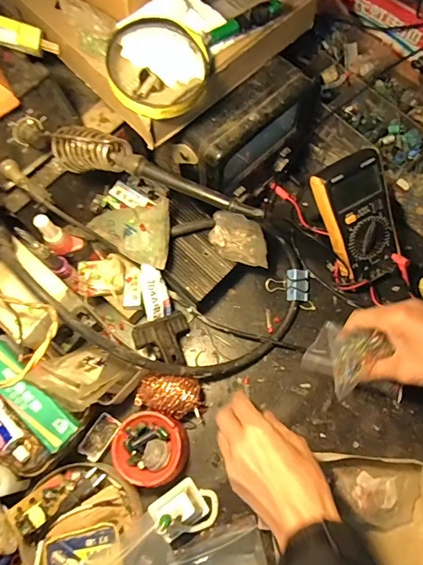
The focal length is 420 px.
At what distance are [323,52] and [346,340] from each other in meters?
0.387

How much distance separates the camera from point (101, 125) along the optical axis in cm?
50.7

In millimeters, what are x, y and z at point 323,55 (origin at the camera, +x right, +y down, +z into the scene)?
(151, -306, 567)

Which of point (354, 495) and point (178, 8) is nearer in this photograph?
point (178, 8)

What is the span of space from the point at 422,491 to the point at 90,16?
1.993ft

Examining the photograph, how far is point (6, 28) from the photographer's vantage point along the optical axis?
407 millimetres

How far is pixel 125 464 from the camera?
0.483 metres

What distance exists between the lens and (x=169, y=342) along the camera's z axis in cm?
52.3

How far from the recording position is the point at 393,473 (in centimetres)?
49.5

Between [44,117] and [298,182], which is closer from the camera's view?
[44,117]

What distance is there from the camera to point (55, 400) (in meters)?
0.455

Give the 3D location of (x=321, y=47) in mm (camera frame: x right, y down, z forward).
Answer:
(149, -319, 572)

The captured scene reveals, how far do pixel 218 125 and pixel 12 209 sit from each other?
24.9 centimetres

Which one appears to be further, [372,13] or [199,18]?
[372,13]

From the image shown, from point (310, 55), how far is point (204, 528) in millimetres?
616

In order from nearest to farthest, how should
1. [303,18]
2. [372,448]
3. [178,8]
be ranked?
[178,8] < [303,18] < [372,448]

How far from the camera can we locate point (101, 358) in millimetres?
500

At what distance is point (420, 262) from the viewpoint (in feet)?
1.932

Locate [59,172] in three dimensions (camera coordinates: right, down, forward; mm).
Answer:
(-177, -127, 489)

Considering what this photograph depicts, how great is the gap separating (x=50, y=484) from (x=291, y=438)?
0.286 meters

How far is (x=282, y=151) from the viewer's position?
0.551m

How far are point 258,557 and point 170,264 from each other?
0.353m

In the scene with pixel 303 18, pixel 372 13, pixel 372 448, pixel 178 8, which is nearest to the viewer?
pixel 178 8
